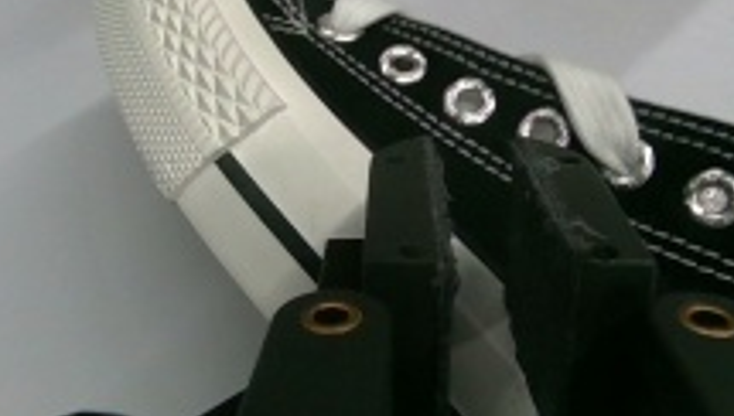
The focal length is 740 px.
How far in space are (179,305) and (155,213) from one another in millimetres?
31

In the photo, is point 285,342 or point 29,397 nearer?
point 285,342

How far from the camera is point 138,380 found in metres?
0.193

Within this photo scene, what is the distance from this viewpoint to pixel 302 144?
0.411 feet

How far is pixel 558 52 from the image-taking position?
0.833 feet

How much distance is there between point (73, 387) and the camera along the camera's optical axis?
0.630ft

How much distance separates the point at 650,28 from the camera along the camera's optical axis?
260 mm

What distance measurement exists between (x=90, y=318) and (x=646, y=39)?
0.203 m

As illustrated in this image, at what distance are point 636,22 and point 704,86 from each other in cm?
3.6

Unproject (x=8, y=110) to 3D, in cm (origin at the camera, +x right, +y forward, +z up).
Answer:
(-11.5, 24.2, 3.2)

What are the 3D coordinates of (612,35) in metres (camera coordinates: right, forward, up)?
(0.089, 0.259, 0.062)

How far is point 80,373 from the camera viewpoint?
0.194 metres

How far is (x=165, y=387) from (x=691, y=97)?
0.186 meters

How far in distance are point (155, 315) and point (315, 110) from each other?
0.313 feet

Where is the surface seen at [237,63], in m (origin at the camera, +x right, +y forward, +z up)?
(-0.024, 0.137, 0.027)

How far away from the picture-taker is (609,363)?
7.6 centimetres

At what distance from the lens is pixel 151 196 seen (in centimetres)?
22.3

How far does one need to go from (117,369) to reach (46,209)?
0.188 ft

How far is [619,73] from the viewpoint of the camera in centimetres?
24.8
